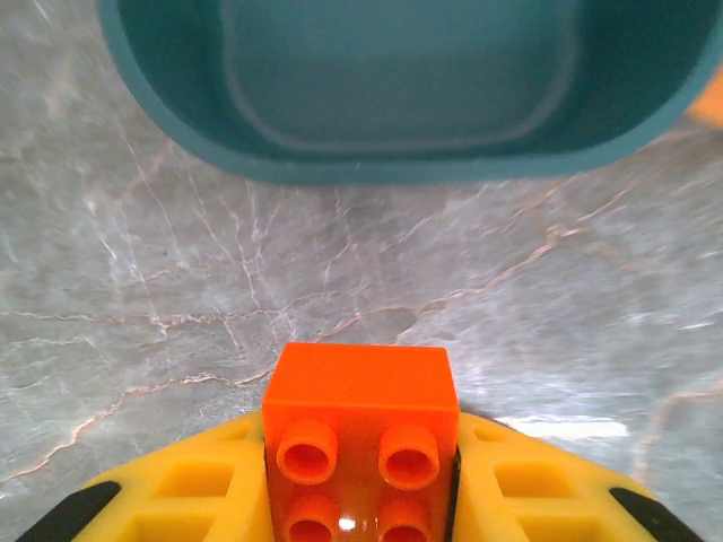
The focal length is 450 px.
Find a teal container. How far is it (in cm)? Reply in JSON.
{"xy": [282, 90], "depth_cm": 17.3}
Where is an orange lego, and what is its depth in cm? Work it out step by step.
Location: (363, 418)
Edge pixels: (266, 442), (455, 442)
Span in pixels = 455 − 266 = 189 px
Real span ≈ 3.1 cm
Depth = focal length × real span / span in pixels = 450 × 3.1 / 189 = 7.4 cm
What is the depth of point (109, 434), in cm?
19.8
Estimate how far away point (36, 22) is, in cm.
17.2
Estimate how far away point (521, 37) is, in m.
0.169
